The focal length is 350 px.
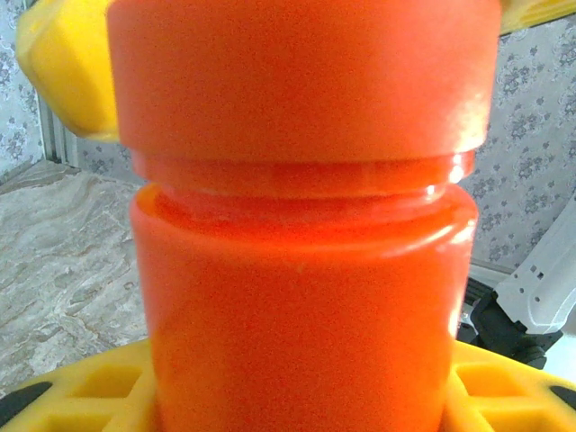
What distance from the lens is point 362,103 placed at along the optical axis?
0.04 metres

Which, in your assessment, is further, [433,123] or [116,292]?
[116,292]

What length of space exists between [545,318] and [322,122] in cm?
46.6

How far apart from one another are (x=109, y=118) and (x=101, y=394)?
0.175ft

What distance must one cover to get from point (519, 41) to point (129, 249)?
69.2 centimetres

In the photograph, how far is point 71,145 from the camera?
2.285 ft

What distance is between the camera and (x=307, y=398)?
2.00 inches

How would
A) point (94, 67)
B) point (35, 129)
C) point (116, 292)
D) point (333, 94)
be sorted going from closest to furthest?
1. point (333, 94)
2. point (94, 67)
3. point (116, 292)
4. point (35, 129)

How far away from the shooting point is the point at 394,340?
0.164ft

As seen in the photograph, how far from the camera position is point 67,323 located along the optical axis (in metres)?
0.41

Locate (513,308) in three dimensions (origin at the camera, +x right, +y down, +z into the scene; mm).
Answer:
(263, 109, 415)

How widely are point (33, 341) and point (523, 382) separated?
46.7 centimetres

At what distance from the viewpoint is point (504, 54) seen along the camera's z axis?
56.9 centimetres

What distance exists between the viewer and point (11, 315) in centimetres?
39.7

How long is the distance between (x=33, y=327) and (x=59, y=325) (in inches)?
0.99

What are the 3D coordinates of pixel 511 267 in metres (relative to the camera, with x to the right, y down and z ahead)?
(0.489, 0.114, 0.781)

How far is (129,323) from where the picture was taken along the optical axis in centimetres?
43.0

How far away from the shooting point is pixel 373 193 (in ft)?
0.15

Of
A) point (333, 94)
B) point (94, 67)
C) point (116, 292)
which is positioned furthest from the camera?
point (116, 292)

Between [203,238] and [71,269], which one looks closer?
[203,238]

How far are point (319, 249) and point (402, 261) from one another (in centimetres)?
1.1

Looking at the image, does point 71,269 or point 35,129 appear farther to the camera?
point 35,129

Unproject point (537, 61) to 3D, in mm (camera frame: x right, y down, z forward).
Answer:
(399, -252, 567)
